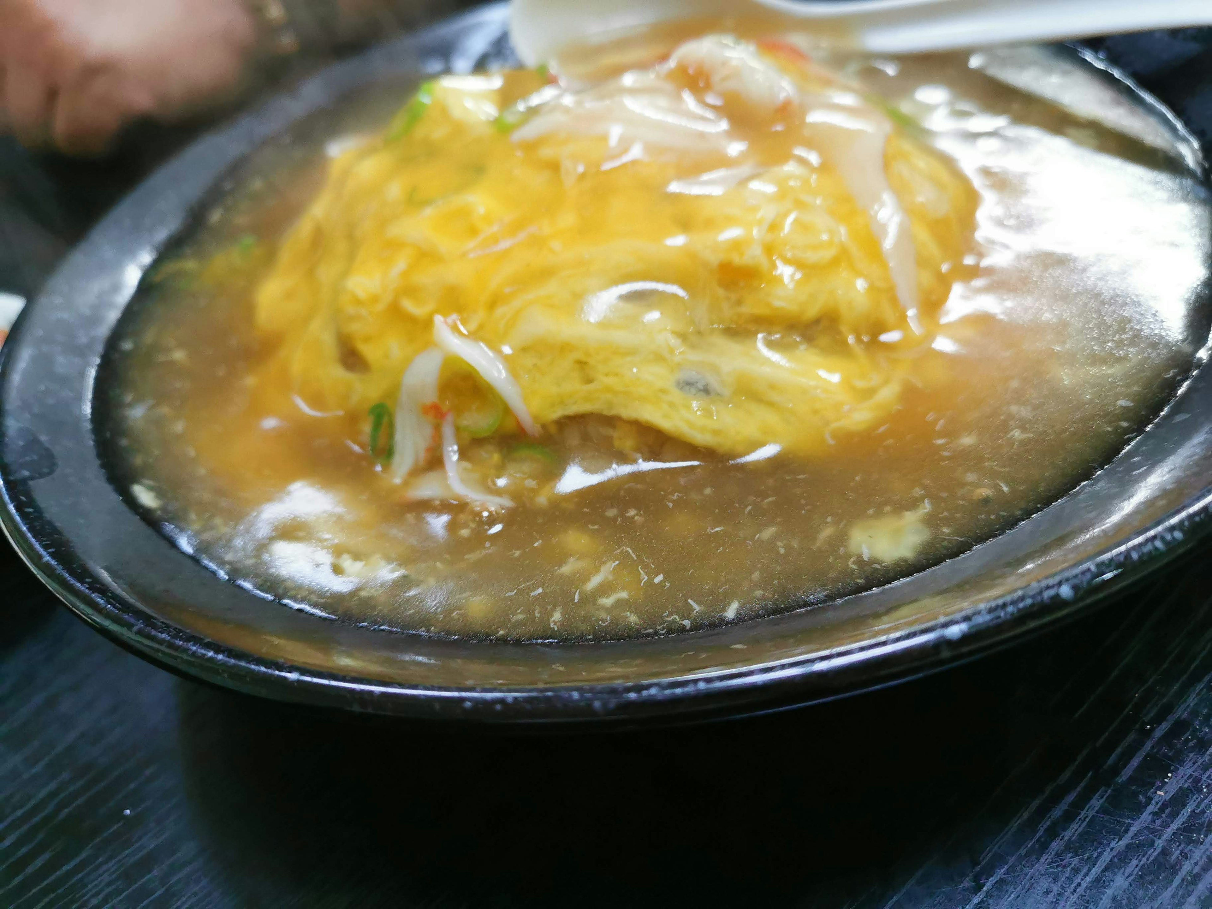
**Question:** What would a ruler say the fluffy scrambled egg is, lengthwise (centimetres)? Digits only.
**Answer:** 13

**Question:** What's the depth of the fluffy scrambled egg in this frame (centimetres)? Digits only.
**Answer:** 24

